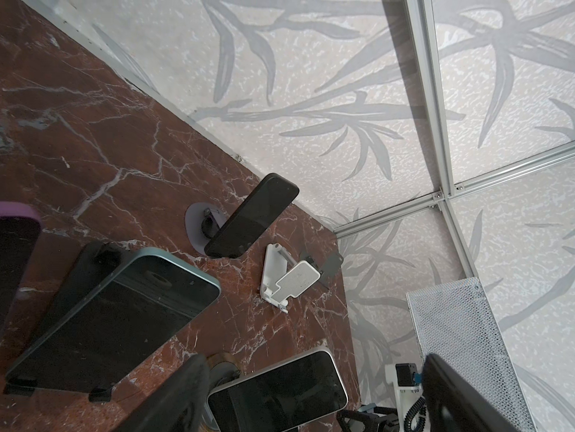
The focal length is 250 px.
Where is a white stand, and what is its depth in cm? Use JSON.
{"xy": [285, 284], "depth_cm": 46.0}
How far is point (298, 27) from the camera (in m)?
0.37
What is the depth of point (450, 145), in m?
0.63
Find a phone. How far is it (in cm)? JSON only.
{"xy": [295, 391], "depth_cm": 27.7}
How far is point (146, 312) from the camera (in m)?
0.19
